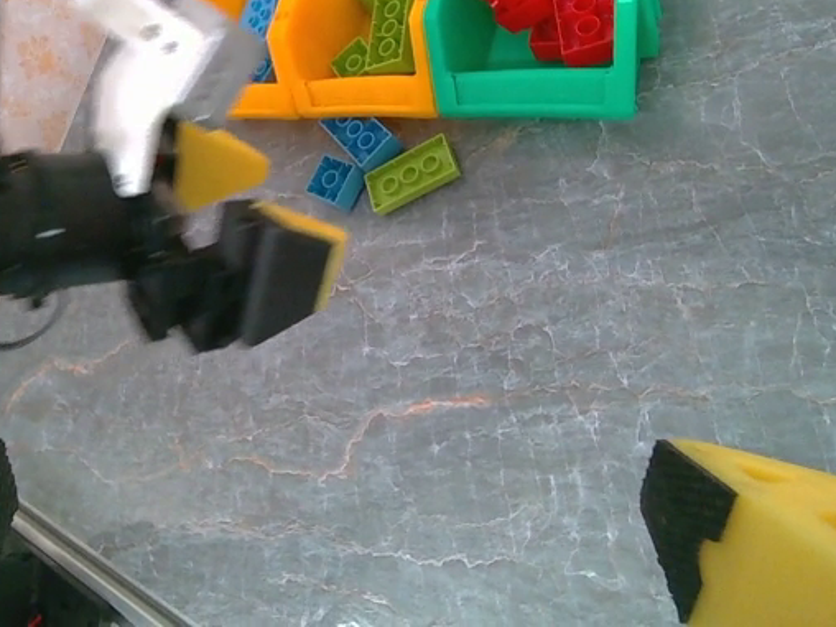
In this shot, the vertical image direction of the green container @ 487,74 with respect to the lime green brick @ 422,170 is up.
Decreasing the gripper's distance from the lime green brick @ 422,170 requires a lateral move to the right.
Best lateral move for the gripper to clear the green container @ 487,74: left.
